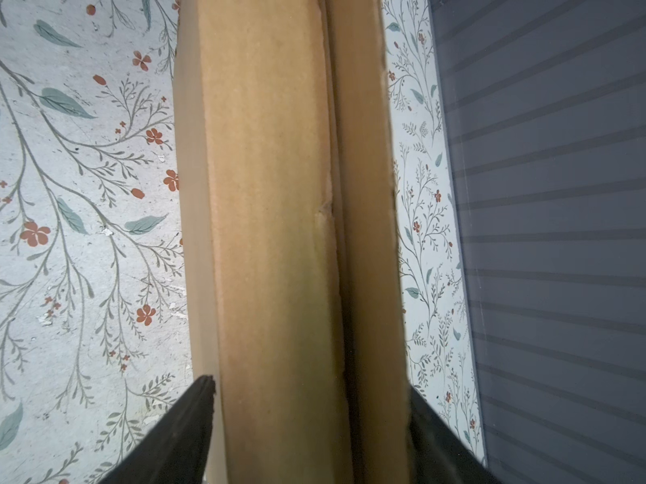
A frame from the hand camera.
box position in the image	(272, 210)
